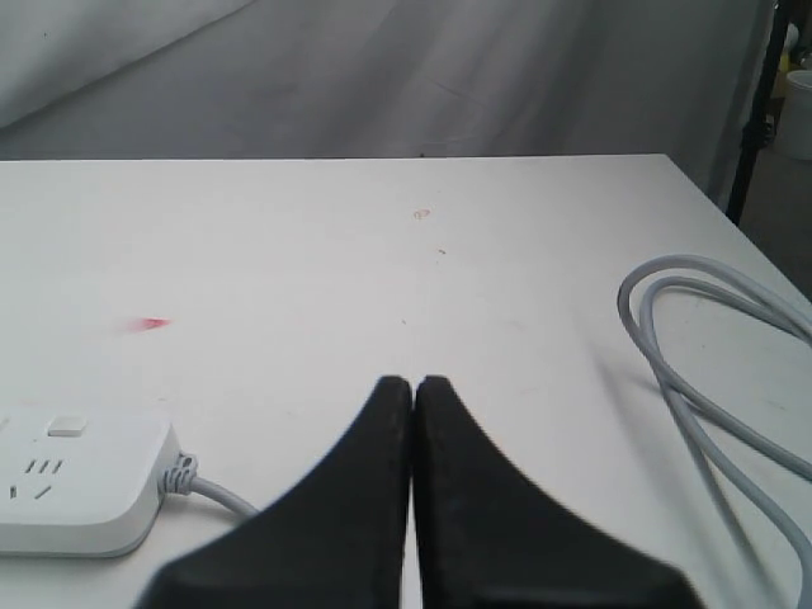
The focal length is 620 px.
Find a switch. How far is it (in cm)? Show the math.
Location: (64, 425)
Endpoints: (48, 426), (84, 426)
Apparent span = 84 − 48 = 36 px
True span ≈ 1.8 cm
Distance from the camera = focal length × true span / apparent span = 620 × 1.8 / 36 = 31.0 cm
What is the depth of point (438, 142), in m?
0.966
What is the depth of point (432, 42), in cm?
88.9
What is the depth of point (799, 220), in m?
2.020
